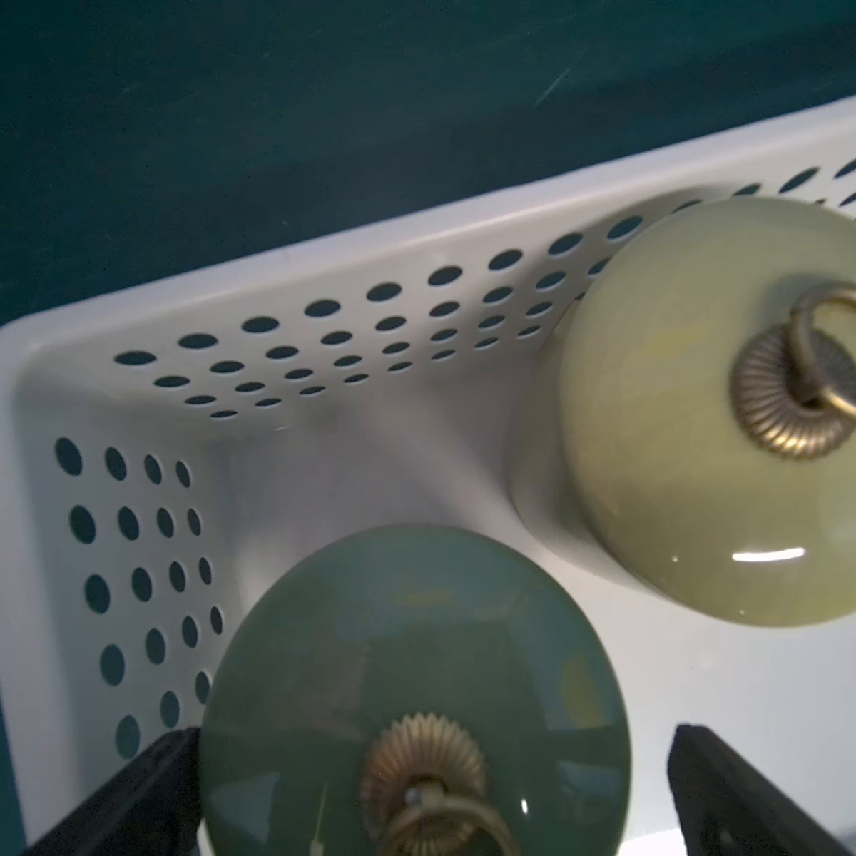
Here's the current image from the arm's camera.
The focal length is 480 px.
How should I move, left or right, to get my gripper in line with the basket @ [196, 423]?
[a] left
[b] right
a
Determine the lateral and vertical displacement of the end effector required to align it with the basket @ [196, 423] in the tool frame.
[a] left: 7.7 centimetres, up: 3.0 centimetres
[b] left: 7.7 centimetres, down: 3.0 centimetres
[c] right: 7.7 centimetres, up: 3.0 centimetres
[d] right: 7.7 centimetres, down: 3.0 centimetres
a
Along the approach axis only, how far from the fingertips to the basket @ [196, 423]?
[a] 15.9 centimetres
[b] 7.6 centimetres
b
